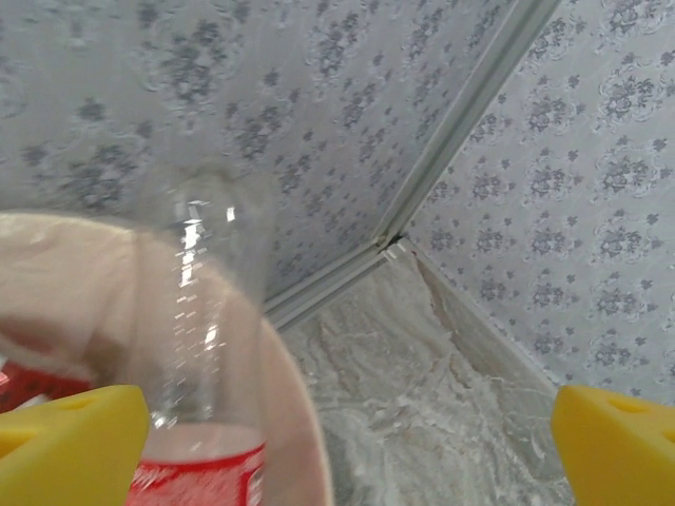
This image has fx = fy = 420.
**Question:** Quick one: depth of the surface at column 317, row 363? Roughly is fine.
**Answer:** about 53 cm

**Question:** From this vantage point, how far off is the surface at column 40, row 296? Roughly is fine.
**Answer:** about 24 cm

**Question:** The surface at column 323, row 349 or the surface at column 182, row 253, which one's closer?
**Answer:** the surface at column 182, row 253

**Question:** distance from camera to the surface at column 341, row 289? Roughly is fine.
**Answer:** about 62 cm

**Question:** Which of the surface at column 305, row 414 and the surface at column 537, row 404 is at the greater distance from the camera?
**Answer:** the surface at column 537, row 404

